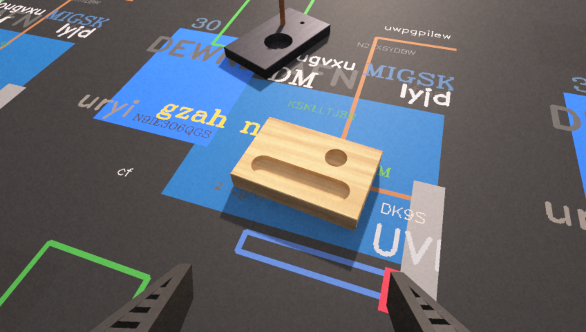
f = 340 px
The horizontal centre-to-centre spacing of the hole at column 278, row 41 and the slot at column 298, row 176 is 16.4 centimeters.
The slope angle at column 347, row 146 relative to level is 0 deg.
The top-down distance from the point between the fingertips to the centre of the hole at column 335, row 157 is 11.5 centimeters.
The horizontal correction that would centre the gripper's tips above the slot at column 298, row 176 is 9.6 centimeters.
